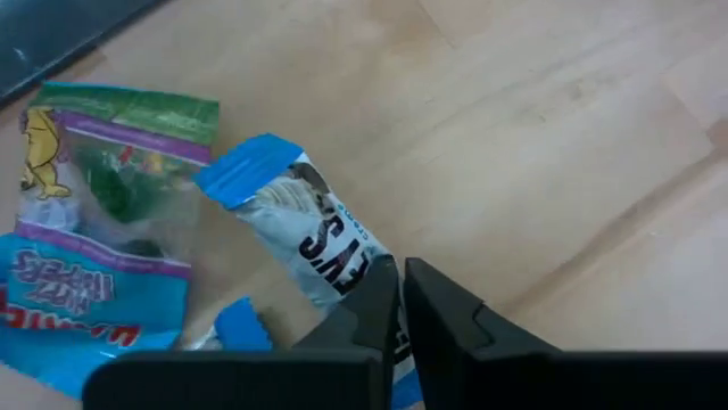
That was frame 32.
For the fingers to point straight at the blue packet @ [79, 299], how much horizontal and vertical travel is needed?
9.3 centimetres left / 0.5 centimetres down

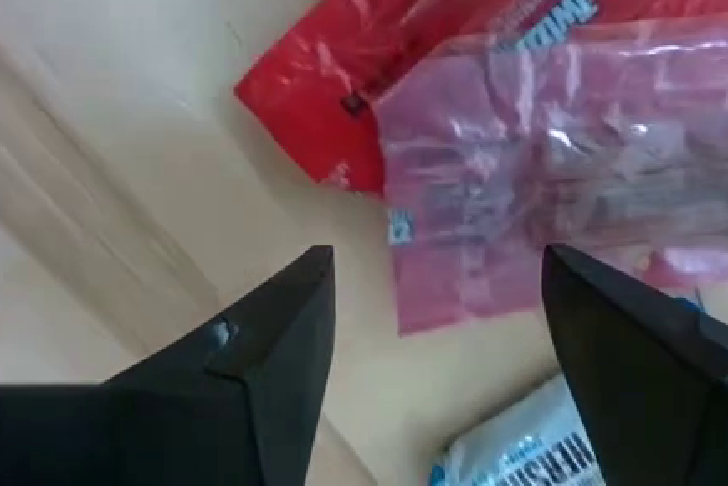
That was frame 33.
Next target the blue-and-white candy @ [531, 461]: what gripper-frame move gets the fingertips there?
1.9 centimetres right / 5.1 centimetres down / 0.0 centimetres back

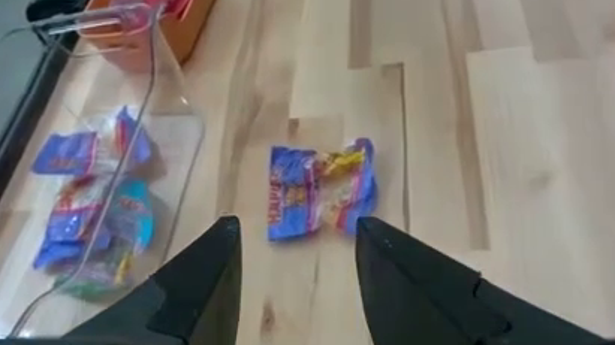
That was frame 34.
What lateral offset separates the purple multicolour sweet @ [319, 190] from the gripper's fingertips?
3.1 centimetres right

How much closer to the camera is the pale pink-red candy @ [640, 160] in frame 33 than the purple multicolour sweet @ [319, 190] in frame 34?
21.1 centimetres

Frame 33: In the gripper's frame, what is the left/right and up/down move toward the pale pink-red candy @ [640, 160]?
3.8 centimetres right / 2.0 centimetres up

